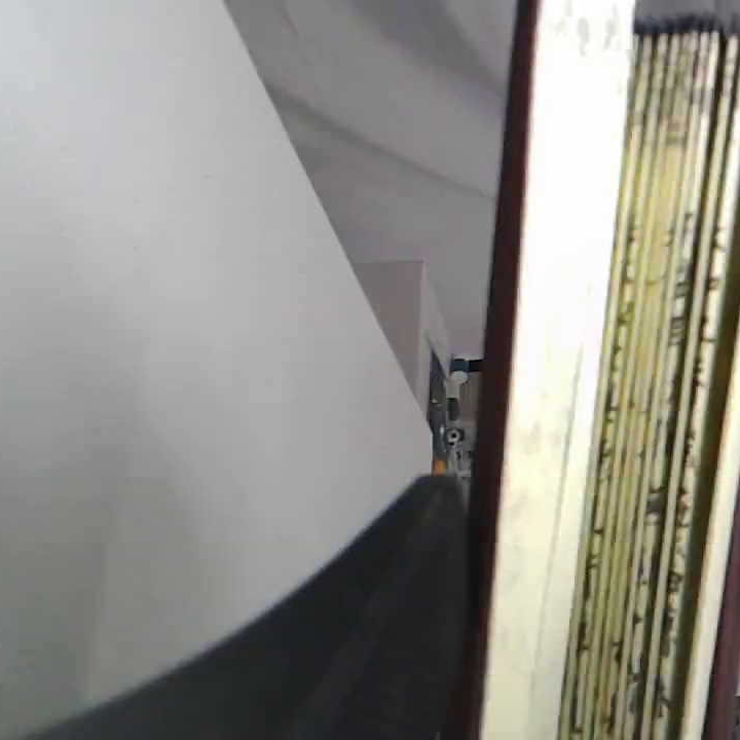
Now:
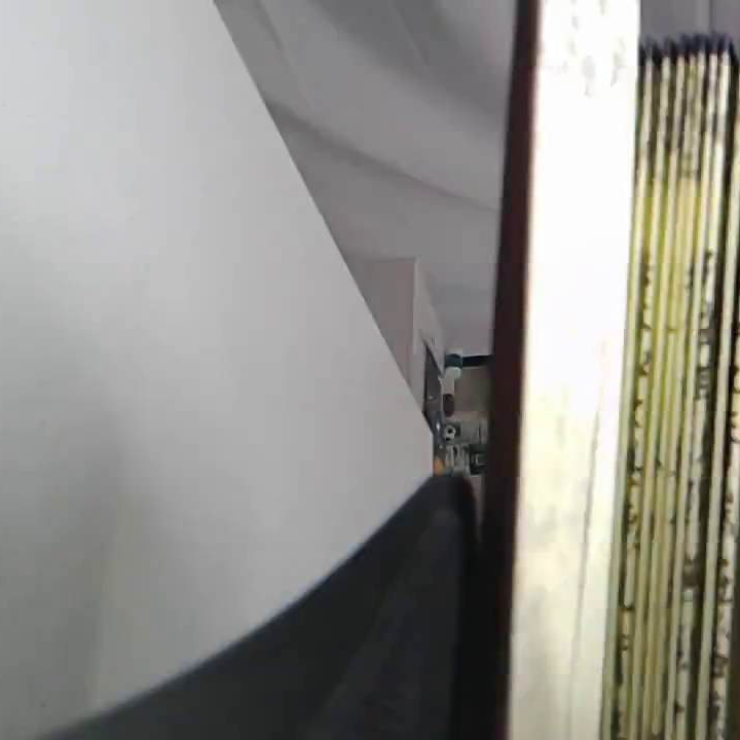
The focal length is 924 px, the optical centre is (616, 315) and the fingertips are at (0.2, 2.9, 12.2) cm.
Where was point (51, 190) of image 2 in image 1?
[57, 181]
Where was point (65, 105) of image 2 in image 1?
[67, 99]
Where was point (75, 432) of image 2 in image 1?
[82, 418]
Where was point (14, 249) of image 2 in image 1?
[22, 236]
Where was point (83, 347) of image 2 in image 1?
[91, 335]
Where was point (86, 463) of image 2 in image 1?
[92, 448]
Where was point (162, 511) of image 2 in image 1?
[165, 500]
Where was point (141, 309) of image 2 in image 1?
[146, 300]
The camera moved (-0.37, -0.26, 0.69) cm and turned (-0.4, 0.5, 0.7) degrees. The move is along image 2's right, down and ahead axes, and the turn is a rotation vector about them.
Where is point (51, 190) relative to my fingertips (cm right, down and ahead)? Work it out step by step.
In image 1: (57, 181)
Lens distortion: small
With the camera's turn undone = (57, 181) rotated by (0.4, -0.5, -0.7) degrees = (44, 181)
Shift in y = 181 − 190 = -9 px, too small to triangulate
Estimated depth ≈ 23.6 cm
Right of the camera = (x − centre x) × depth / focal length = (51 − 616) × 23.6 / 924 = -14.4 cm
Down from the camera = (y − centre y) × depth / focal length = (190 − 315) × 23.6 / 924 = -3.2 cm
Offset = (right, down, depth) − fingertips = (-14.4, -3.2, 23.6) − (0.2, 2.9, 12.2) = (-14.6, -6.1, 11.4) cm
Between the fingers? no
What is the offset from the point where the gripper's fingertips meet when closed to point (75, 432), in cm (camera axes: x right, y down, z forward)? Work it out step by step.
In image 1: (82, 418)
Lens distortion: small
With the camera's turn undone = (82, 418) rotated by (0.4, -0.5, -0.7) degrees = (73, 419)
Shift in y = 419 − 432 = -13 px
Pixels from centre = 419 − 315 = 104 px
Depth = (focal length × move down − pixels from centre × move ahead) / shift = (924 × (-0.26) − 104 × 0.69) / (-13) = (-240.24 − 71.76) / (-13) = -312 / (-13) = 24.0 cm
Right of the camera ≈ -13.9 cm
Down from the camera ≈ 3.0 cm
Offset = (right, down, depth) − fingertips = (-13.9, 3.0, 24.0) − (0.2, 2.9, 12.2) = (-14.1, 0.1, 11.8) cm
Between the fingers? no
